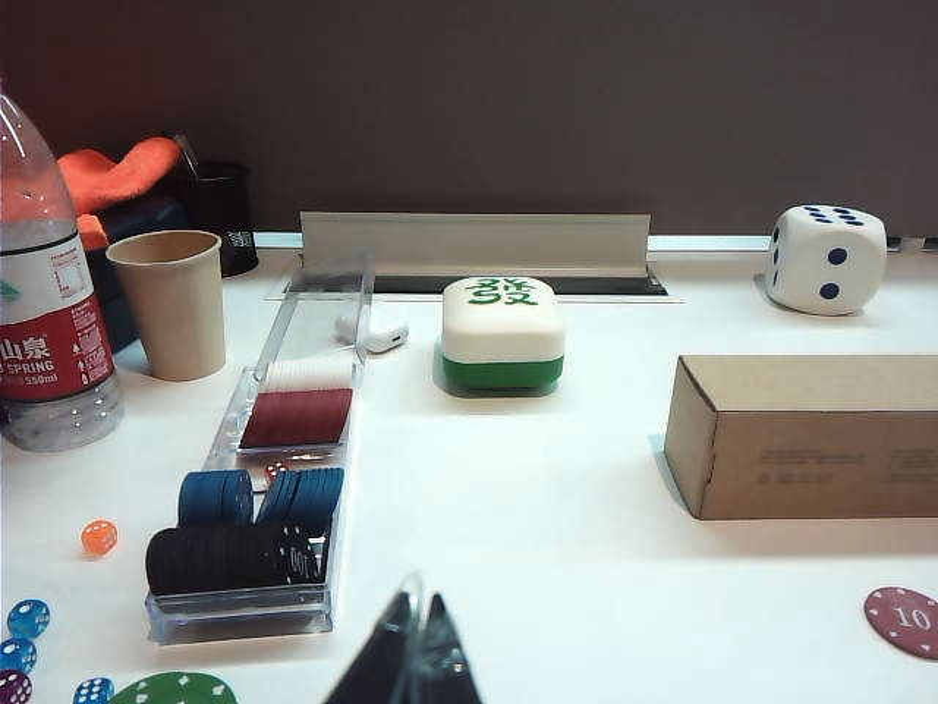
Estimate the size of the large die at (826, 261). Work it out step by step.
True span ≈ 10.3 cm
Opposite edges: (818, 312), (835, 205)
Span in the image = √((835 − 818)² + (312 − 205)²) = 108 px
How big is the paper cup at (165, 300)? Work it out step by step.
True span ≈ 10.9 cm
Opposite edges: (161, 232), (170, 380)
Span in the image = √((170 − 161)² + (380 − 232)²) = 148 px
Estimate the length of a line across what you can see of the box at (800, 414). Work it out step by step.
True span ≈ 8.9 cm
Opposite edges: (800, 357), (802, 517)
Span in the image = √((802 − 800)² + (517 − 357)²) = 160 px
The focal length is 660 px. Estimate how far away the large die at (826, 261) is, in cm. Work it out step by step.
Distance = focal length × true span / span in the image = 660 × 10.3 / 108 = 62.9 cm
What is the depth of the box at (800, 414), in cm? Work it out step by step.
Distance = focal length × true span / span in the image = 660 × 8.9 / 160 = 36.7 cm
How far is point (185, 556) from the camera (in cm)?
28.1
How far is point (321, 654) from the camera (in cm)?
28.3
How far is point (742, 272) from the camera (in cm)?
70.7
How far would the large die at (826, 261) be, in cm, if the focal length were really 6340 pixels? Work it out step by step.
Distance = focal length × true span / span in the image = 6340 × 10.3 / 108 = 604.6 cm
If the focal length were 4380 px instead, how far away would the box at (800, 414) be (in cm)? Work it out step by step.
Distance = focal length × true span / span in the image = 4380 × 8.9 / 160 = 243.6 cm
